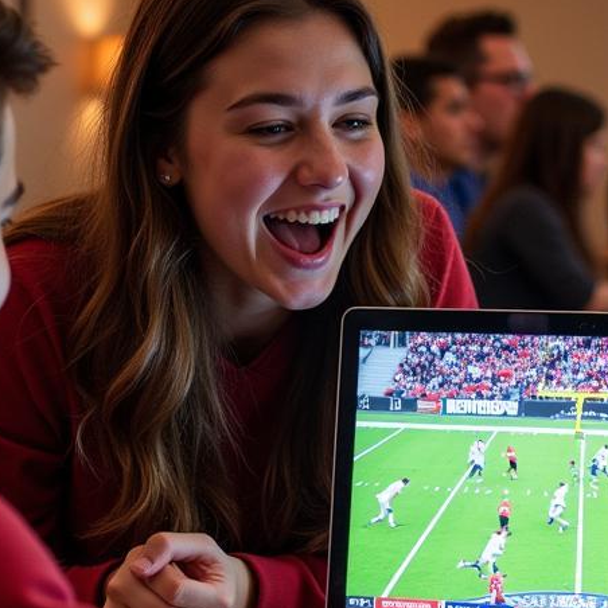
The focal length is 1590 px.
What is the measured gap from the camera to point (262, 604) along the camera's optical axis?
137 cm

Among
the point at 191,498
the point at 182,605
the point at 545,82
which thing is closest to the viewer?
the point at 182,605

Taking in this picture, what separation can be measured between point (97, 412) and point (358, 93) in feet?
1.35

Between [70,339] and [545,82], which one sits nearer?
[70,339]

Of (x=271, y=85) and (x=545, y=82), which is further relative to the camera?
(x=545, y=82)

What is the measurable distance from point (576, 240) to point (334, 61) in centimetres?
256

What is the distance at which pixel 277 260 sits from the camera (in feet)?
5.17

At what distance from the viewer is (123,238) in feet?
5.24

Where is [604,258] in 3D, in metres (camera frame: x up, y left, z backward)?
(0.16, -1.09, -5.77)

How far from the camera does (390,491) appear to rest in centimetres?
132

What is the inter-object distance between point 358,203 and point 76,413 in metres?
0.35

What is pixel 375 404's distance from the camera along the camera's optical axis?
52.9 inches

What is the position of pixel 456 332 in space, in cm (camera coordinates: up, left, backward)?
(-2, -13, -134)

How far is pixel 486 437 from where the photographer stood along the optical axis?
1.30 m

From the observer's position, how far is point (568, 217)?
4028 millimetres

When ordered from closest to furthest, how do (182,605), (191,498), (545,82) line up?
1. (182,605)
2. (191,498)
3. (545,82)

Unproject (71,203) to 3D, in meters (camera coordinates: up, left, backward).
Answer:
(0.11, 0.24, -1.70)

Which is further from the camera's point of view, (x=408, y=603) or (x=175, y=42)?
(x=175, y=42)

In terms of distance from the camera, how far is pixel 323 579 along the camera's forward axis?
4.82ft

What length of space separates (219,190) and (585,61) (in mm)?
5800

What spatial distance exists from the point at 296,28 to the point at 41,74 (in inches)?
22.9

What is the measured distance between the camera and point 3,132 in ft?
3.18

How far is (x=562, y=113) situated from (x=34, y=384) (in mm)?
2665
